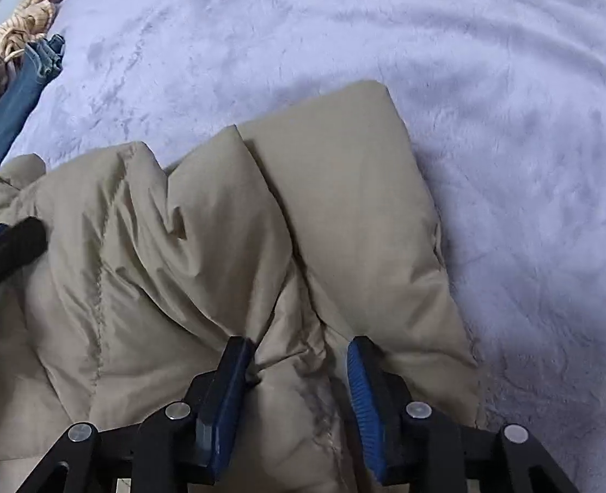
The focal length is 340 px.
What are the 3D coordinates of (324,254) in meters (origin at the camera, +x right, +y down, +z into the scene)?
(0.008, 0.003, 0.122)

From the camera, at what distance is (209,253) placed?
0.113 metres

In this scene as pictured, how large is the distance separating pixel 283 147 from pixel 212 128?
0.113 metres

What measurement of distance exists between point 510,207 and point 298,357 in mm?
108

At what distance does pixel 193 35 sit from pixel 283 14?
0.099 metres

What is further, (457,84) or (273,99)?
(273,99)

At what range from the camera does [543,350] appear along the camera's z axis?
105 mm

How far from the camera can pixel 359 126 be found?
11.8cm

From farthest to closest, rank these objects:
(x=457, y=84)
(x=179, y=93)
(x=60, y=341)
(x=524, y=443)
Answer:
(x=179, y=93)
(x=457, y=84)
(x=60, y=341)
(x=524, y=443)

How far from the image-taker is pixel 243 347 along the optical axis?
0.353ft

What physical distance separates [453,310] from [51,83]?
0.681 metres

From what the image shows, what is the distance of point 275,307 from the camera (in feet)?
0.397

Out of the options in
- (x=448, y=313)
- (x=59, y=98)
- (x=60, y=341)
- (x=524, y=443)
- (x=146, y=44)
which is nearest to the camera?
(x=524, y=443)

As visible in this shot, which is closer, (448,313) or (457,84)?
(448,313)

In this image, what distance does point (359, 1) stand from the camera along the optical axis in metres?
0.193

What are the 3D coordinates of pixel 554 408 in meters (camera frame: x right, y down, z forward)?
(0.102, 0.063, 0.096)

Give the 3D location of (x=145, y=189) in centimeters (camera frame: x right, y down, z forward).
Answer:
(-6.3, -2.4, 12.4)

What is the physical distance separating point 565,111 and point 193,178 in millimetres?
177

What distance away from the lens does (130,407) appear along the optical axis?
0.342ft

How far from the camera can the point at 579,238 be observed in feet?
0.355

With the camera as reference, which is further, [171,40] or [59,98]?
[59,98]

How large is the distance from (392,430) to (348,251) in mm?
62

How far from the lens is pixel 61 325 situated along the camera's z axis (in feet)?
0.405
